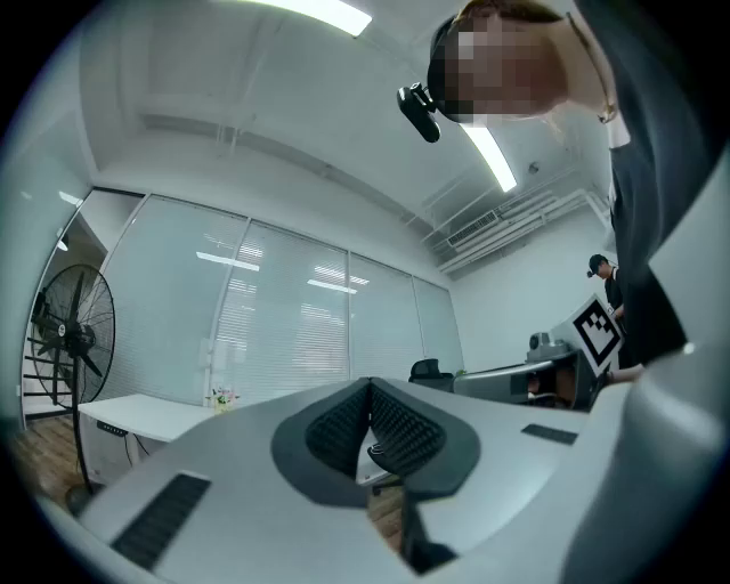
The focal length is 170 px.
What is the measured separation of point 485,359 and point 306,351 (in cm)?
257.6

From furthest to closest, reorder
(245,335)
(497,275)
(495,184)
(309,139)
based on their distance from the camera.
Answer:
(497,275), (495,184), (309,139), (245,335)

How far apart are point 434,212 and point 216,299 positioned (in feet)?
10.490

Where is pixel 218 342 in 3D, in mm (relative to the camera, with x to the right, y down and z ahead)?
(-1008, 348, 935)

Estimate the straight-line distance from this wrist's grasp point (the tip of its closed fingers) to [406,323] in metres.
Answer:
2.023

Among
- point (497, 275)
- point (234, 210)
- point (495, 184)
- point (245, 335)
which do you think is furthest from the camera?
point (497, 275)

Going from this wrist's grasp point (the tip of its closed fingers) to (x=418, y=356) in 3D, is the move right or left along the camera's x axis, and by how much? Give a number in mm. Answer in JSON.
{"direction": "right", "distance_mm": 610}

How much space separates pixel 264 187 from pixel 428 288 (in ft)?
8.617

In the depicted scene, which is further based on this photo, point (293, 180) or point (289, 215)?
point (293, 180)

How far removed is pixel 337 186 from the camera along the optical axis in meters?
2.315

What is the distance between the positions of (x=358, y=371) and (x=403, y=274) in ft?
4.851

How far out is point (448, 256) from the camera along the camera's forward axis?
130.52 inches

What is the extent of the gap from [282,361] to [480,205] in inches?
143.09

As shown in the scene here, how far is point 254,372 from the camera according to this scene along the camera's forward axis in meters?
1.007

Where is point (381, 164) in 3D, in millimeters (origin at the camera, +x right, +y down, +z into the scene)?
(202, -1699, 1985)

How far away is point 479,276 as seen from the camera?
2.776 meters

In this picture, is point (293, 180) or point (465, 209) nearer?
point (293, 180)

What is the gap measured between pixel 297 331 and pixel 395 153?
235.9 centimetres

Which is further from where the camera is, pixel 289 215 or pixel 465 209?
pixel 465 209

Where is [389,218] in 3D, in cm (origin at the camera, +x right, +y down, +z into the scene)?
(39.6, -125.9, 279.5)

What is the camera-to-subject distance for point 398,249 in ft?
8.420

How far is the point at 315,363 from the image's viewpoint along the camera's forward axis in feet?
4.197

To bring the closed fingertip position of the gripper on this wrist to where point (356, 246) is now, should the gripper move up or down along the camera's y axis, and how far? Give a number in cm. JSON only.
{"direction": "up", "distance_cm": 60.0}

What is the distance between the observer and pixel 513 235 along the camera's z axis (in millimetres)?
2140

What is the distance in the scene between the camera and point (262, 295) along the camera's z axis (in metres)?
1.244

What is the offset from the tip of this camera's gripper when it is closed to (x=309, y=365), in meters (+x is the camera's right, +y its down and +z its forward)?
(-0.450, 0.524, 1.137)

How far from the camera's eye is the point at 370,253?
2.139 m
